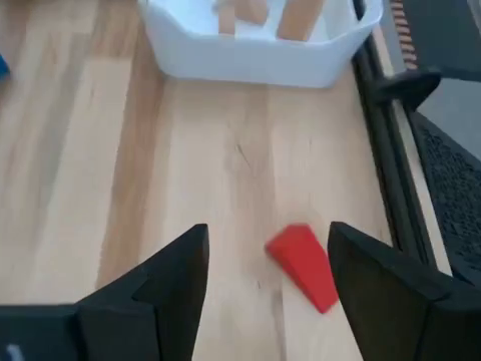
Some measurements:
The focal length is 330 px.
[request] Which horizontal and vertical shift centers the end effector on the red block at pixel x=293, y=247?
(A) 0.028 metres to the right and 0.068 metres down (B) 0.028 metres to the left and 0.068 metres down (C) 0.028 metres to the left and 0.068 metres up (D) 0.028 metres to the right and 0.068 metres up
[reply] (A)
[request] Which horizontal and vertical shift centers the end effector on the wood block at pixel x=302, y=25?
(A) 0.049 metres to the left and 0.087 metres down (B) 0.049 metres to the left and 0.087 metres up (C) 0.049 metres to the right and 0.087 metres down (D) 0.049 metres to the right and 0.087 metres up
[reply] (D)
[request] How deep is the red block at pixel x=293, y=247 relative to the fingertips, in the gripper's pointing direction?
(A) 0.226 metres (B) 0.104 metres (C) 0.048 metres (D) 0.491 metres
[reply] (B)
[request] How much approach distance remains between the fingertips and the wood block at pixel x=302, y=25?
(A) 0.244 metres (B) 0.115 metres
[reply] (A)
